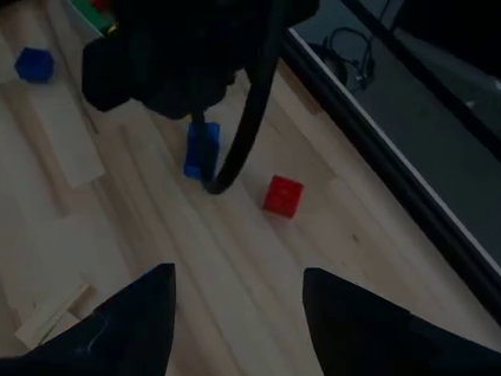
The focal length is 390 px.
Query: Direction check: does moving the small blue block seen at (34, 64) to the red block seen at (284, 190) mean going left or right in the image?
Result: right
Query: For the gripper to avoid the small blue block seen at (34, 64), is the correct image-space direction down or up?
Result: down
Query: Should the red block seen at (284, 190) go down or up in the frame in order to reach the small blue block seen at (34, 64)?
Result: up
